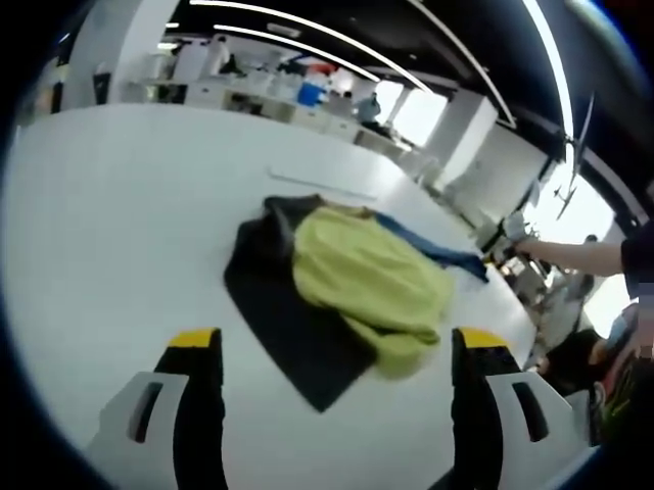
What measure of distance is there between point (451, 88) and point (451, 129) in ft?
4.538

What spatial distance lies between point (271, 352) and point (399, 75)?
6510 millimetres

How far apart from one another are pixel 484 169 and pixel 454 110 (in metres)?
1.410

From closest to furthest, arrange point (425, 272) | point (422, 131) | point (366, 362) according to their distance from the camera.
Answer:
1. point (366, 362)
2. point (425, 272)
3. point (422, 131)

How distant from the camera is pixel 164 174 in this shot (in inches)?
11.15

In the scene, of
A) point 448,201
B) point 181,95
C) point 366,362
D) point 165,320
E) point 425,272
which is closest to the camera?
point 165,320

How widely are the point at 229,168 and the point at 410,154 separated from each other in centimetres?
258.2

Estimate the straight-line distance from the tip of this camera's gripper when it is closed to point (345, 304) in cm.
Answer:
10.7

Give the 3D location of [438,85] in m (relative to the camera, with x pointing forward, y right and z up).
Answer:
(3.818, 2.507, 3.761)

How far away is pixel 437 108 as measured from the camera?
4.099 m

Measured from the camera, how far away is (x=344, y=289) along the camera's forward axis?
9.84 inches

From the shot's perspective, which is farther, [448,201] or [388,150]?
[448,201]

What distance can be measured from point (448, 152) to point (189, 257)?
4.421m

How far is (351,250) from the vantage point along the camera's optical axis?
330 millimetres

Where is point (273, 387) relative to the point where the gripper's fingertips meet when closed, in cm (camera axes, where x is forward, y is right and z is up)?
(2.4, -5.0, -7.5)

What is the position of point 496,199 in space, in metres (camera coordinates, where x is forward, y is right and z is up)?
(3.488, 3.277, 0.831)

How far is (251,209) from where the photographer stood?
0.320 metres

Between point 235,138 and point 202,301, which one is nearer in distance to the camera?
point 202,301

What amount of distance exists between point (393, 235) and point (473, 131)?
430.4cm

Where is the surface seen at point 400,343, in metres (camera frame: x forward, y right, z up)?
(0.204, 0.068, -0.109)

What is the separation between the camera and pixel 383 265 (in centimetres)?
32.7

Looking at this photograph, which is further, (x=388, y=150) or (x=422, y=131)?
(x=422, y=131)

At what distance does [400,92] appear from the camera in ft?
15.800

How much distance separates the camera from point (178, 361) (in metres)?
0.061

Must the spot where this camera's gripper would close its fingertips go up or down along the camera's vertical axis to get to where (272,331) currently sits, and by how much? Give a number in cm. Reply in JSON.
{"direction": "down", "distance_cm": 3.7}

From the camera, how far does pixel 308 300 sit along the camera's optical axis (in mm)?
234

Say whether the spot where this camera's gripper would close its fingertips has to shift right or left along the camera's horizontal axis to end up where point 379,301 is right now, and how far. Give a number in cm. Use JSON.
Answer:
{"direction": "right", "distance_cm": 5.3}
